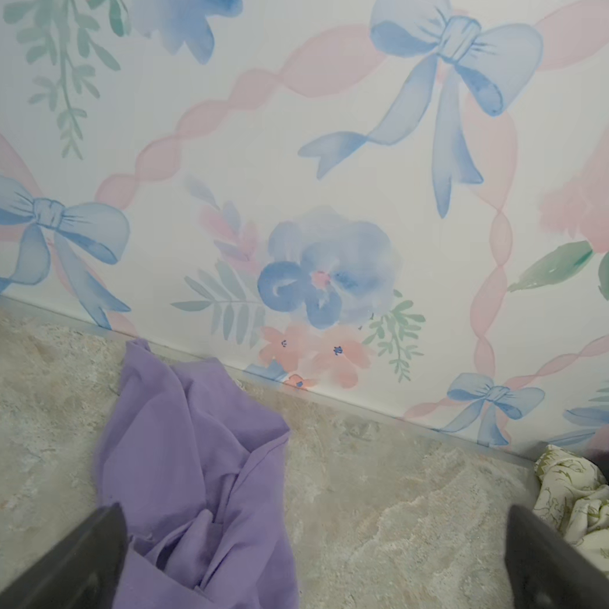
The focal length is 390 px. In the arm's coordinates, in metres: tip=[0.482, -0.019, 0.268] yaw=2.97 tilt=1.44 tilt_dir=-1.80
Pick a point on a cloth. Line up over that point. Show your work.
Cloth: at (190, 455)
Where the gripper would land: below the picture
Offset right in the picture ~ -0.010 m
Offset up in the picture ~ 0.157 m
Picture right, in the arm's axes = (cos(yaw), sin(yaw)) = (cos(2.97), sin(2.97)) = (-0.985, 0.171)
Picture up, in the arm's axes = (-sin(yaw), cos(yaw)) = (-0.171, -0.985)
Move = offset right * picture right + offset up * picture up = -0.010 * (-0.985, 0.171) + 0.157 * (-0.171, -0.985) = (-0.017, -0.156) m
Goal = tip + move = (0.482, -0.019) + (-0.017, -0.156) = (0.465, -0.175) m
Length of the move = sqrt((-0.017)**2 + (-0.156)**2) = 0.157 m
Lined up before the move (within 0.02 m)? 0.157 >= 0.02, so no
